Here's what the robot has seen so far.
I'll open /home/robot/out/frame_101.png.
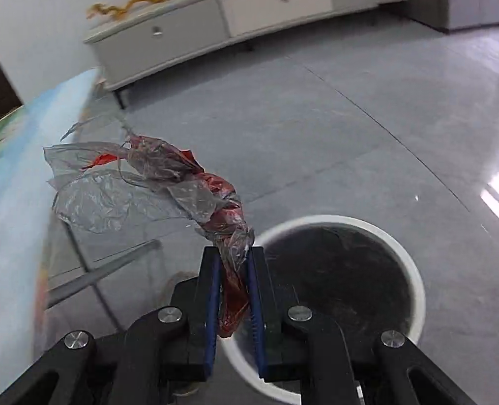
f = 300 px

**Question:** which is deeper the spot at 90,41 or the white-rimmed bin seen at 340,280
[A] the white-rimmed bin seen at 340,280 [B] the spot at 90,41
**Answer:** B

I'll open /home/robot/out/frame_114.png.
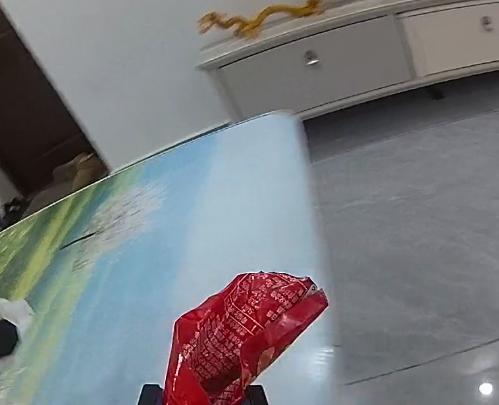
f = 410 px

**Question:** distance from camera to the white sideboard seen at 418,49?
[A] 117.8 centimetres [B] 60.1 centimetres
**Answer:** A

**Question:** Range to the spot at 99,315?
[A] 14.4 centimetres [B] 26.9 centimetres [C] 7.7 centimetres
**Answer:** B

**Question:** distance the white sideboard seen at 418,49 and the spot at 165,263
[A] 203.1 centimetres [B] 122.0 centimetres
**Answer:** B

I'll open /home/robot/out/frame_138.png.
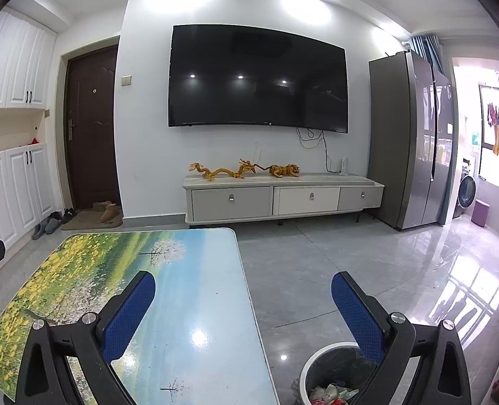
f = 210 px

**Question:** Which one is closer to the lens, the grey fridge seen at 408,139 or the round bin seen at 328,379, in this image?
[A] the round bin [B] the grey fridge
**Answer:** A

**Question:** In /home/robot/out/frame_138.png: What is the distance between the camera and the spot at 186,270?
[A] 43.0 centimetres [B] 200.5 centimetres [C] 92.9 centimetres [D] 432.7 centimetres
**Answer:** A

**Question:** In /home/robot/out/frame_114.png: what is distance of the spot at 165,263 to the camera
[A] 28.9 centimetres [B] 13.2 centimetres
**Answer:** A

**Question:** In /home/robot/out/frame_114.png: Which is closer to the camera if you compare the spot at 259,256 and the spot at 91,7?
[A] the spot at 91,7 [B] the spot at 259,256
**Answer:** B

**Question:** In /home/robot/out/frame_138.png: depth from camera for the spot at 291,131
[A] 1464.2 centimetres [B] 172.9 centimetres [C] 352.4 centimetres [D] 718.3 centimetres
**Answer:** B

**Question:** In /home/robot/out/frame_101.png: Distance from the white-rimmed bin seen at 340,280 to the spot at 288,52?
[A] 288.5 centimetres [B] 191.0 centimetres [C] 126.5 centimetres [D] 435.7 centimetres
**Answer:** C

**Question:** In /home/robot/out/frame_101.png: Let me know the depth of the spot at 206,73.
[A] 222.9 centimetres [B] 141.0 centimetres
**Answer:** B

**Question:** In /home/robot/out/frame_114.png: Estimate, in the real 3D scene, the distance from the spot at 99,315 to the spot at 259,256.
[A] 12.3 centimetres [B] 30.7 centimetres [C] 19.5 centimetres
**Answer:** A

